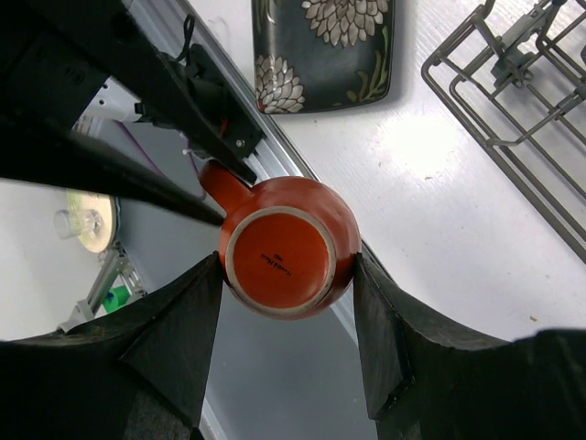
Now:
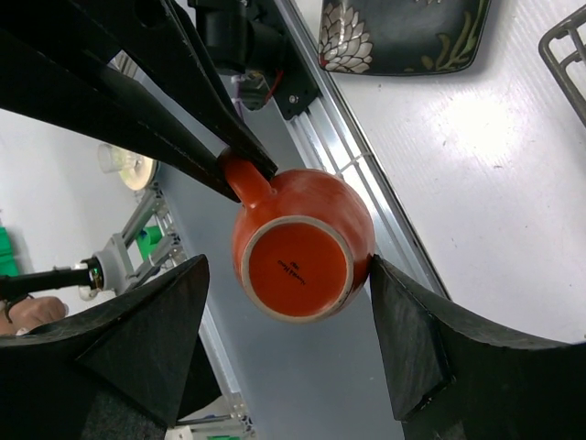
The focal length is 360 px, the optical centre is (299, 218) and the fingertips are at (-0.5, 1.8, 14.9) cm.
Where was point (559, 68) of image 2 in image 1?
[441, 88]
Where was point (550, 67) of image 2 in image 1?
[433, 89]
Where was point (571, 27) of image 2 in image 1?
[441, 56]
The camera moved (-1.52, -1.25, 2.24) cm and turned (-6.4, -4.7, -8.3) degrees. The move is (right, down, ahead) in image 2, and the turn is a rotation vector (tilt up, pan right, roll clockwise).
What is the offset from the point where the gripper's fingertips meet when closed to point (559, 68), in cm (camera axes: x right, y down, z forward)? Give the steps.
Match in image 1: (441, 88)
Lens distortion: small
With the camera's turn undone = (441, 88) rotated by (6.4, 4.7, 8.3) degrees = (506, 61)
Disparity in x = 506 - 559 = -53 px
Pixels from centre = 506 - 299 = 207 px
Depth = (focal length * move right - pixels from centre * move ahead) / disparity = (360 * (-1.52) - 207 * 2.24) / (-53) = (-547.2 - 463.68) / (-53) = -1010.88 / (-53) = 19.1 cm
Right of the camera ≈ 14.0 cm
Down from the camera ≈ -8.0 cm
From the fingertips = (right, down, depth) - fingertips = (14.0, -8.0, 19.1) - (-0.5, 1.8, 14.9) = (14.5, -9.8, 4.2) cm
Between the fingers? no
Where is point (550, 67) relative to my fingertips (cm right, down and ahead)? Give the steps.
Match in image 1: (433, 89)
Lens distortion: small
With the camera's turn undone = (433, 89) rotated by (6.4, 4.7, 8.3) degrees = (497, 61)
Disparity in x = 497 - 550 = -53 px
Pixels from centre = 497 - 299 = 198 px
Depth = (focal length * move right - pixels from centre * move ahead) / disparity = (360 * (-1.52) - 198 * 2.24) / (-53) = (-547.2 - 443.52) / (-53) = -990.72 / (-53) = 18.7 cm
Right of the camera ≈ 13.2 cm
Down from the camera ≈ -7.9 cm
From the fingertips = (right, down, depth) - fingertips = (13.2, -7.9, 18.7) - (-0.5, 1.8, 14.9) = (13.7, -9.7, 3.8) cm
Between the fingers? no
